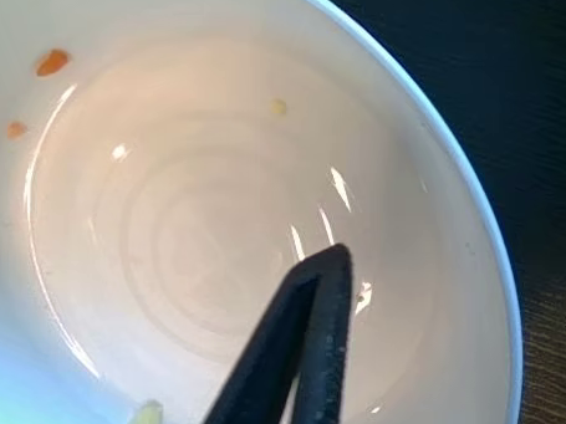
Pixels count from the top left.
Operator: Range to the dish located at (127, 264)? Round it.
Robot: Around 16 cm.
Operator: How far off is point (46, 341) from whoever took this picture? Round it.
Robot: Around 16 cm.
Operator: Measure point (295, 167) to the dish located at (127, 264), straight line. Round it.
Robot: Around 4 cm.
Operator: How far into the scene is point (474, 57), counting from the camera? Round it.
Robot: Around 15 cm.
